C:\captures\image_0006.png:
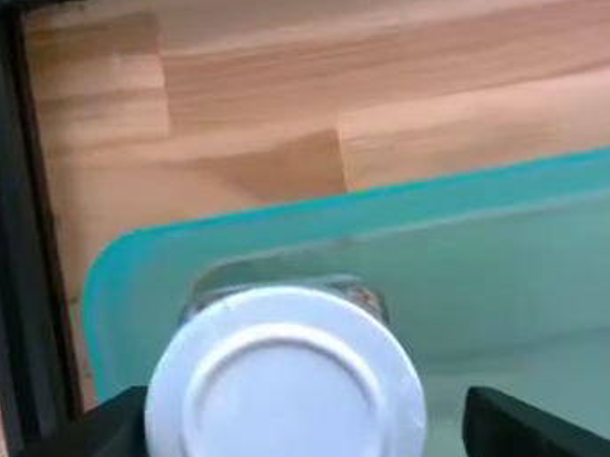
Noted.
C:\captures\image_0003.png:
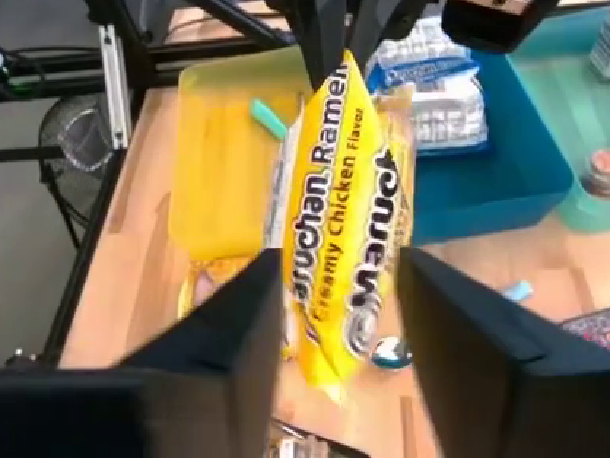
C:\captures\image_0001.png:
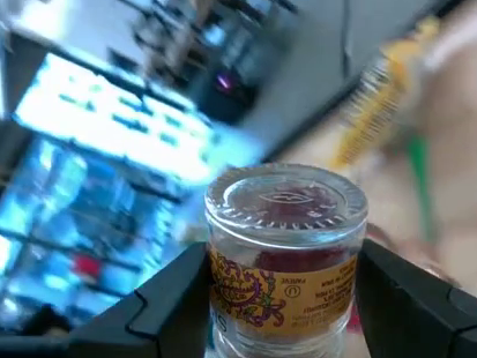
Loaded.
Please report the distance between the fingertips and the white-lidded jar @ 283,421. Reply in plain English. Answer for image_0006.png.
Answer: Looks like 2.0cm.
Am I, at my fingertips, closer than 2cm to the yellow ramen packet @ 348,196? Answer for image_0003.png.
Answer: nope
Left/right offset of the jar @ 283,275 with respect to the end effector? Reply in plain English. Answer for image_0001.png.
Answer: Looks like 0.4cm left.
